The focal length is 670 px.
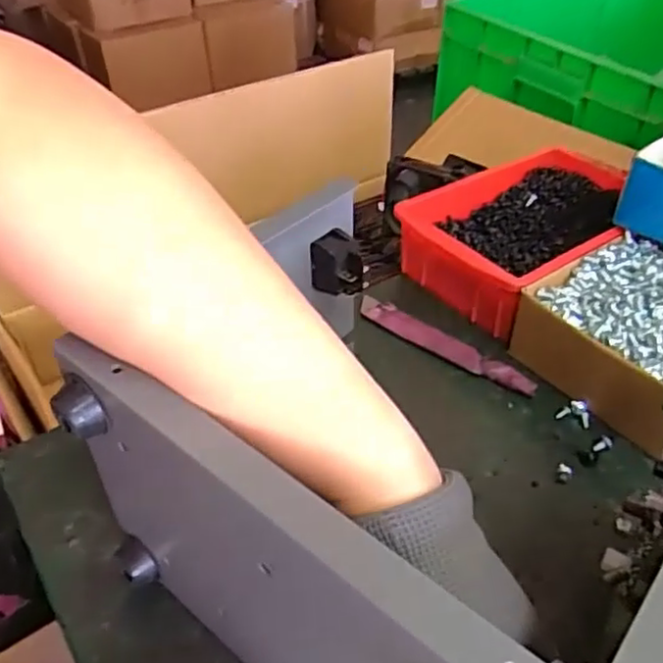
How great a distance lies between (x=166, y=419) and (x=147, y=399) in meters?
0.012

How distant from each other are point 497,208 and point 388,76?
0.342 metres

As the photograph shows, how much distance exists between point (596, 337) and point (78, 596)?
1.056ft

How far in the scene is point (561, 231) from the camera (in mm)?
552

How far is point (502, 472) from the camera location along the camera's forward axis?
396 millimetres

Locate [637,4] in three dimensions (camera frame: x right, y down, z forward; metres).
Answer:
(0.576, -0.614, 1.252)

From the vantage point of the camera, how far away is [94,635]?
32.3 cm

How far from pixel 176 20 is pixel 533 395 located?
2211 mm

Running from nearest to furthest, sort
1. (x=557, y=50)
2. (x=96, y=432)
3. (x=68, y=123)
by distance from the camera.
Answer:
(x=68, y=123), (x=96, y=432), (x=557, y=50)

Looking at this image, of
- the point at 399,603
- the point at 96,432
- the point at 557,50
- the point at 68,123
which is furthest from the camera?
the point at 557,50

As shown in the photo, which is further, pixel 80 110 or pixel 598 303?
pixel 598 303

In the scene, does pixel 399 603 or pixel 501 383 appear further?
pixel 501 383

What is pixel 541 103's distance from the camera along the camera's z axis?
95.5 centimetres

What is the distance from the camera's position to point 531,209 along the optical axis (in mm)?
567

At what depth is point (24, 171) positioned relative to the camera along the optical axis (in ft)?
0.680

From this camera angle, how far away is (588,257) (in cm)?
46.3

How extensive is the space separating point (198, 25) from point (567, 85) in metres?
1.710

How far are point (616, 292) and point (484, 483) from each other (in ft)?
0.524

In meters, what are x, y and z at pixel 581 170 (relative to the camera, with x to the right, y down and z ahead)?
(0.219, -0.141, 0.584)

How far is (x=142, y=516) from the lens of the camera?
0.308m

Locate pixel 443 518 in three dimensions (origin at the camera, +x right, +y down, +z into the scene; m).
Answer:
(0.036, 0.060, 0.215)

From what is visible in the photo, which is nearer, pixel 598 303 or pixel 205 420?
pixel 205 420

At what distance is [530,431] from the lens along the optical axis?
41.9 cm
